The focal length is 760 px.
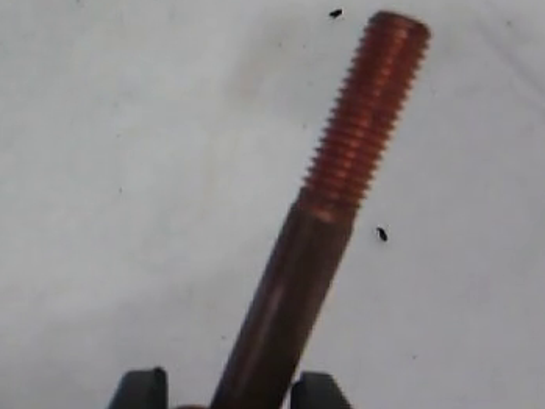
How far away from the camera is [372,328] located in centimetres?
23.6

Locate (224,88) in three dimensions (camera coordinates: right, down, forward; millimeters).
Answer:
(-13, -32, 210)

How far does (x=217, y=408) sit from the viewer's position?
0.11m

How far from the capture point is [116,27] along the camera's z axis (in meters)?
0.20

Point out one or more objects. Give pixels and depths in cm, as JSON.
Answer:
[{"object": "copper bolt", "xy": [320, 213], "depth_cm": 10.4}]

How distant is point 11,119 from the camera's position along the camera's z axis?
7.58 inches

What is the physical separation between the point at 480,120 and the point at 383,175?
3.6cm

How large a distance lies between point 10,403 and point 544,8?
19.5cm

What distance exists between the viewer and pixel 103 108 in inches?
7.88

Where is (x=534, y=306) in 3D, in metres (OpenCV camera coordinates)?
(0.084, 0.033, 0.254)

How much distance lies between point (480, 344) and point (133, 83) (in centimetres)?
13.7

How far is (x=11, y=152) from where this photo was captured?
19.4cm

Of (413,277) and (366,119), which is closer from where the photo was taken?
(366,119)

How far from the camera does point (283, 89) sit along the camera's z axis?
8.50 inches

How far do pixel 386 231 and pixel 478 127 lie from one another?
0.142ft

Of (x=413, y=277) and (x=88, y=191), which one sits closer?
(x=88, y=191)

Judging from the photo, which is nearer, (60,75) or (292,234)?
(292,234)

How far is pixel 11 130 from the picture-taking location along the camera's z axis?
19.3 centimetres
